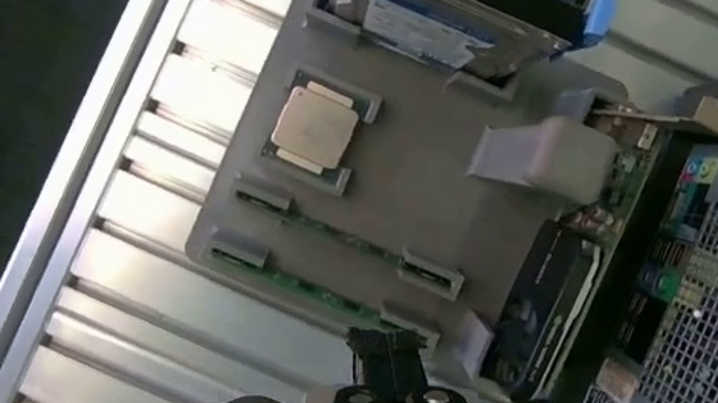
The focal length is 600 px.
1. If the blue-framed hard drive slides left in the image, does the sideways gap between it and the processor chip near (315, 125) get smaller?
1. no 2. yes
2. yes
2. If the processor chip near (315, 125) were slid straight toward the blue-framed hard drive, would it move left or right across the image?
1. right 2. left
1. right
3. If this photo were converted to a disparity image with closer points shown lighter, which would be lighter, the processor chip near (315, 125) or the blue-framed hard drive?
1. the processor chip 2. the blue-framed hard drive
2. the blue-framed hard drive
